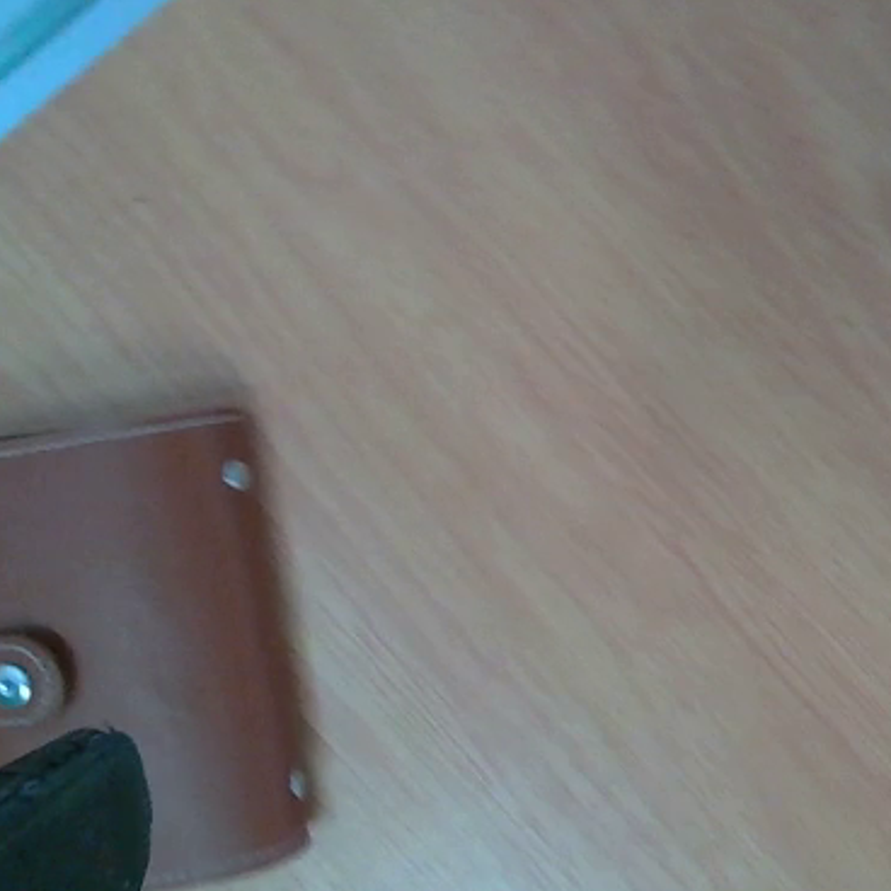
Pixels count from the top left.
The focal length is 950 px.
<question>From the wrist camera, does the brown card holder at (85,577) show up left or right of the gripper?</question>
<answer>left</answer>
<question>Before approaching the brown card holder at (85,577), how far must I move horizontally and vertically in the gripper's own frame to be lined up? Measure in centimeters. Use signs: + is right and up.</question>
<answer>[-11.0, -4.2]</answer>
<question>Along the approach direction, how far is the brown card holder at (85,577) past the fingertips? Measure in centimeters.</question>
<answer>10.1</answer>
